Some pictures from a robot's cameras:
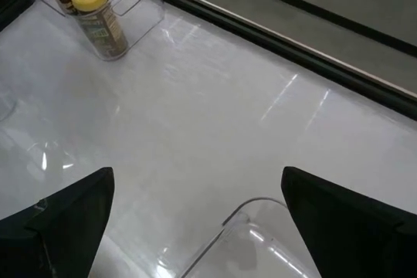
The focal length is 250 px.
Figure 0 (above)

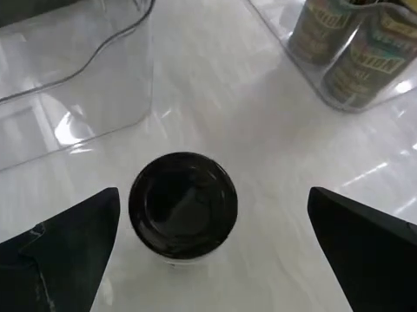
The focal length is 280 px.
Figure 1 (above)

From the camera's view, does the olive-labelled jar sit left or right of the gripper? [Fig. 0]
Left.

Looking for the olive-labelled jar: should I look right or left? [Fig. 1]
Right.

